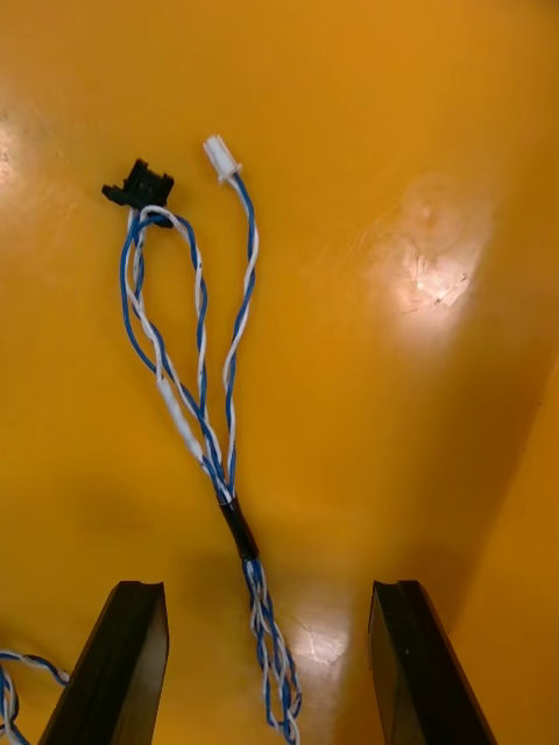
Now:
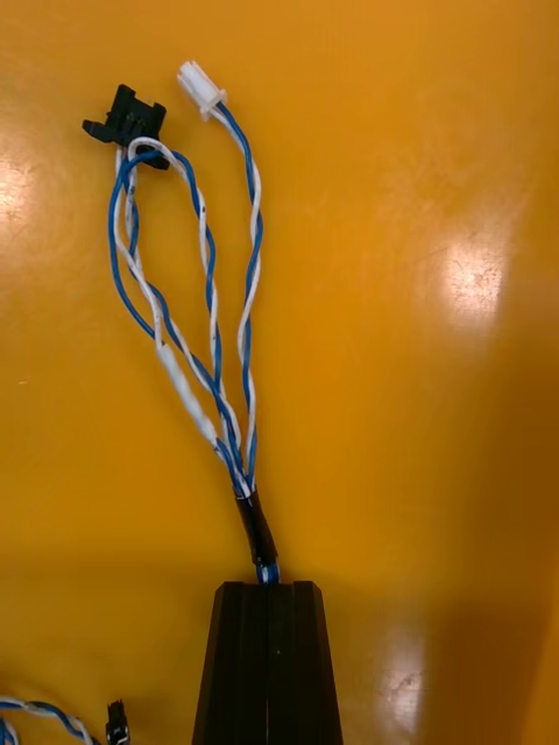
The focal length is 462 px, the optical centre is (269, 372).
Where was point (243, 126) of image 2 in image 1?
[253, 191]
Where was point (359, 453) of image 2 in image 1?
[321, 470]
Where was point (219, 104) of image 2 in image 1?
[235, 174]
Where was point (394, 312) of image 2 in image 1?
[362, 358]
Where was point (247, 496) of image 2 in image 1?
[229, 502]
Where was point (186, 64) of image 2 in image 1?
[212, 138]
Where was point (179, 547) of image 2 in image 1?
[163, 536]
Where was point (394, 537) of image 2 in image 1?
[342, 540]
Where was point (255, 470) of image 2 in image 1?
[235, 480]
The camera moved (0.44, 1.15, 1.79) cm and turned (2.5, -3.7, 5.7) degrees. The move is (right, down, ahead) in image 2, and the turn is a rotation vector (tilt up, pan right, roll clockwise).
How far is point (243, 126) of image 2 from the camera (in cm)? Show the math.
Match in image 1: (253, 191)
Lens distortion: small
Corrected for the turn = (253, 191) rotated by (-2.5, 3.7, -5.7) degrees = (266, 215)
Disparity in y = 215 - 126 = 89 px
Pixels from centre = 215 - 372 = -157 px
Depth = (focal length * move down - pixels from centre * move ahead) / disparity = (462 * 1.15 - (-157) * 1.79) / 89 = (531.3 - (-281.03)) / 89 = 812.33 / 89 = 9.1 cm
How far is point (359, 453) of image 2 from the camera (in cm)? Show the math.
Match in image 1: (321, 470)
Lens distortion: small
Corrected for the turn = (321, 470) rotated by (-2.5, 3.7, -5.7) degrees = (363, 485)
Disparity in y = 485 - 453 = 32 px
Pixels from centre = 485 - 372 = 113 px
Depth = (focal length * move down - pixels from centre * move ahead) / disparity = (462 * 1.15 - 113 * 1.79) / 32 = (531.3 - 202.27) / 32 = 329.03 / 32 = 10.3 cm
